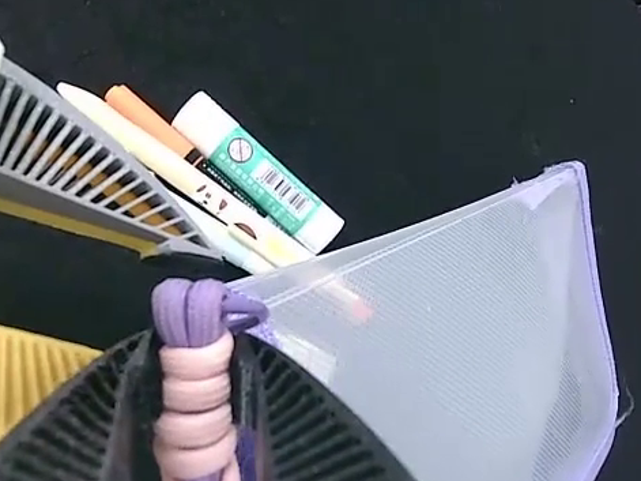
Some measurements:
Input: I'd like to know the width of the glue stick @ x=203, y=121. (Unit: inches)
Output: I'd say 0.8 in.
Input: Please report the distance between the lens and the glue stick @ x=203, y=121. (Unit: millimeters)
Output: I'd say 248 mm.
